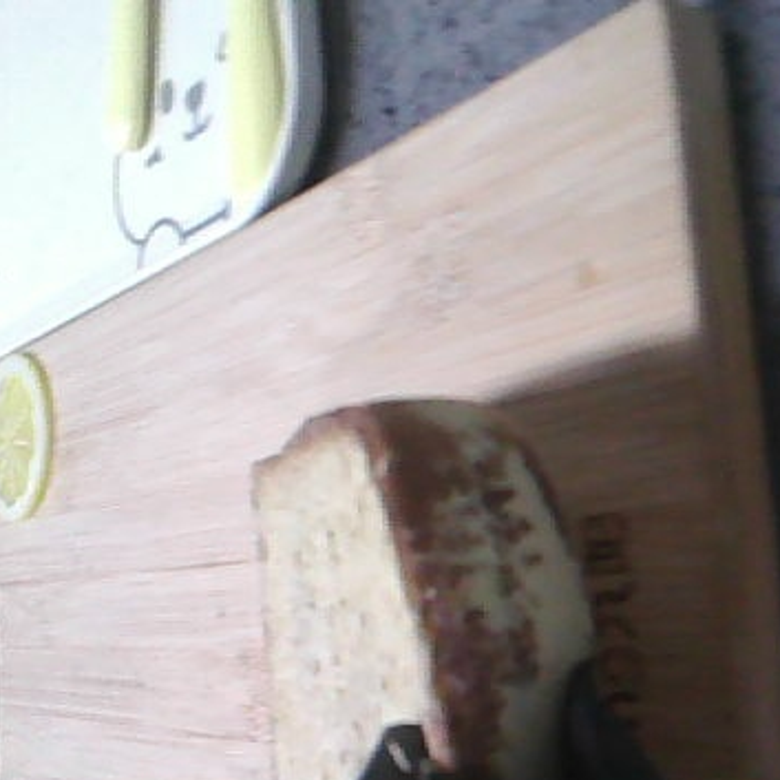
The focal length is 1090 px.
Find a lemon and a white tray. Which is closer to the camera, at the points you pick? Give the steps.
Lemon: pixel (16, 443), depth ≈ 37.7 cm
White tray: pixel (12, 219), depth ≈ 43.0 cm
Compare the depths: 37.7 < 43.0
Closer: lemon
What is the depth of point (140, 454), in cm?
31.7
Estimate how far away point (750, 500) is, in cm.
17.3
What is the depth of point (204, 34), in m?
0.317
